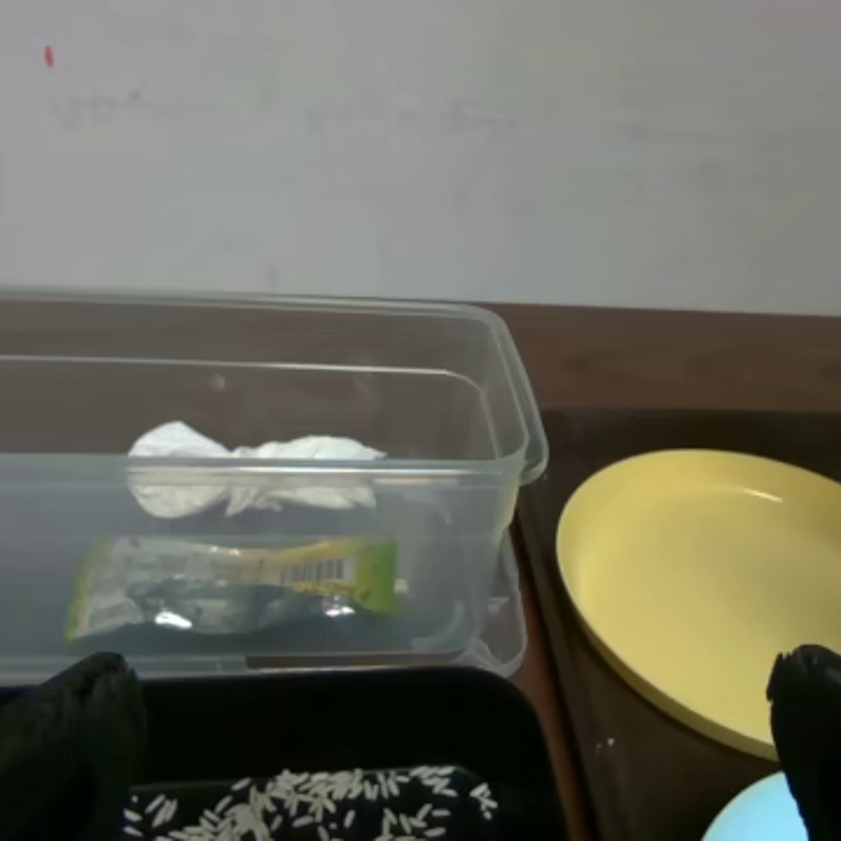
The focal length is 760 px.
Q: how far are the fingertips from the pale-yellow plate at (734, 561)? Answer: roughly 299 mm
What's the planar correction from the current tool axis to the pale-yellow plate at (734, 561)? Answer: right by 134 mm and down by 146 mm
